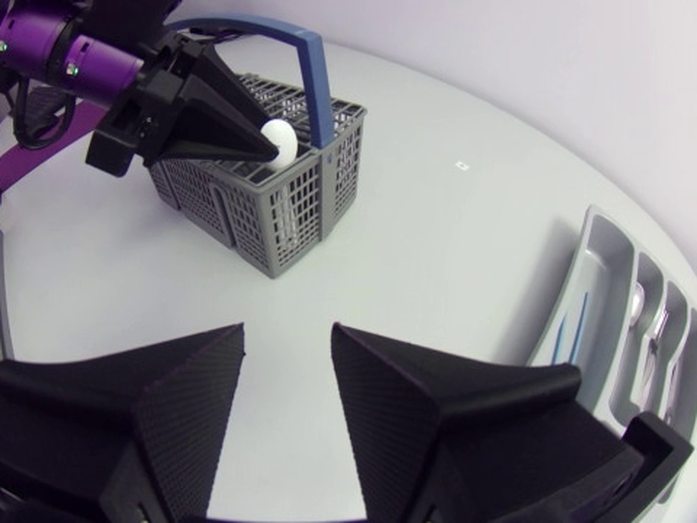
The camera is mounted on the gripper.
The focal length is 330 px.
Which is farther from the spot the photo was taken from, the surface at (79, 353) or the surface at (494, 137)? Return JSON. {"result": "surface at (494, 137)"}
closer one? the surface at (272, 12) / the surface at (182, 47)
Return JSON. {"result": "surface at (182, 47)"}
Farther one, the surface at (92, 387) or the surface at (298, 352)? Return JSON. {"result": "surface at (298, 352)"}
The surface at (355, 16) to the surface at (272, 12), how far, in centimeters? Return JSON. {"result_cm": 34.2}
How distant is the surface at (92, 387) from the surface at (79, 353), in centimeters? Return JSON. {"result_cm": 30.9}
